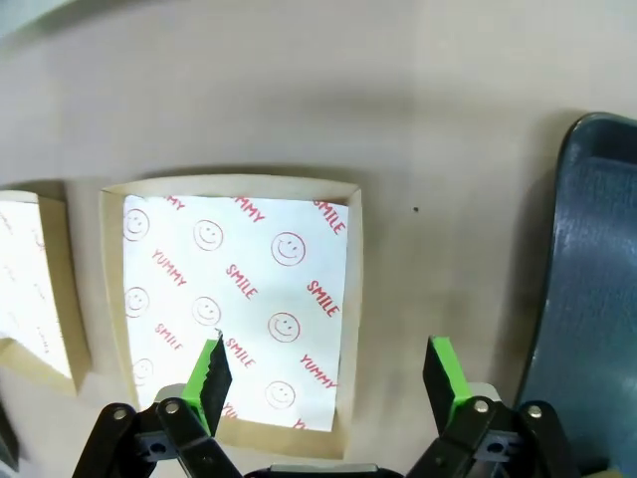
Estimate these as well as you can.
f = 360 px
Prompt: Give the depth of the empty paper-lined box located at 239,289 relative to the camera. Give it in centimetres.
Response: 19.0

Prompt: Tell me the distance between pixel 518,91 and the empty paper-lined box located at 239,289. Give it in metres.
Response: 0.177

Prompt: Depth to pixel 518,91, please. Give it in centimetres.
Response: 14.8

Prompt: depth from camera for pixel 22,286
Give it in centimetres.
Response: 22.1

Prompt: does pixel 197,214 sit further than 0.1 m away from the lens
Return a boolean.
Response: true

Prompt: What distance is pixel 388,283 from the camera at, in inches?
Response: 7.0

